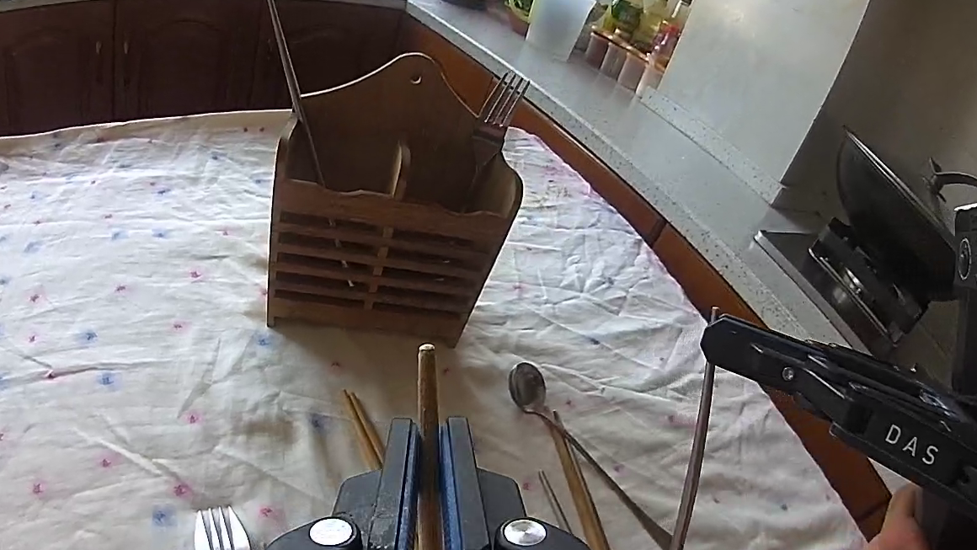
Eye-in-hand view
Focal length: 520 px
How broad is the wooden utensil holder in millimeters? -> 147 millimetres
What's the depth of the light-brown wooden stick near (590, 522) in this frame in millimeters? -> 301 millimetres
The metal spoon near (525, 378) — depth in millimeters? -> 364 millimetres
